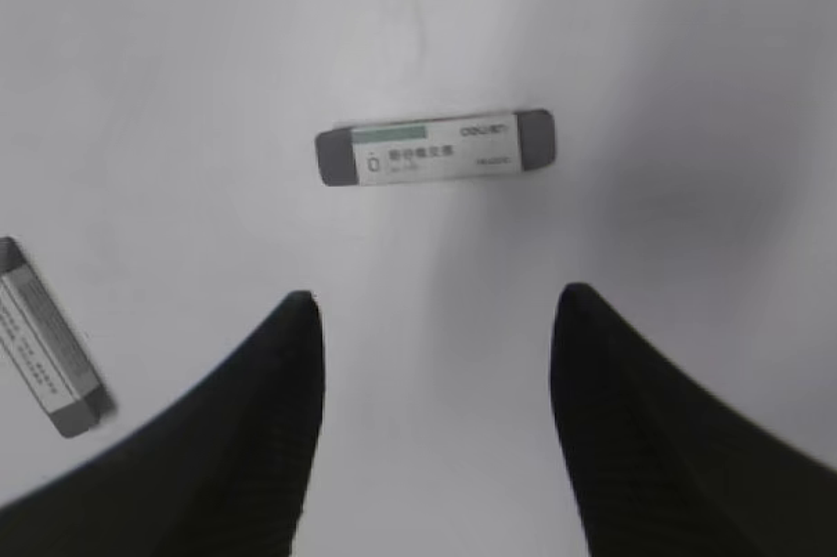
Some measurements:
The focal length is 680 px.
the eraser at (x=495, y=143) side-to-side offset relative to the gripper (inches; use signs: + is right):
0.6
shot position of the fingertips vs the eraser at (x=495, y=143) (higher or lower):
lower
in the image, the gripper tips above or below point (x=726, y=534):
above
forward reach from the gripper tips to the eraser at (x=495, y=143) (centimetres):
6.8
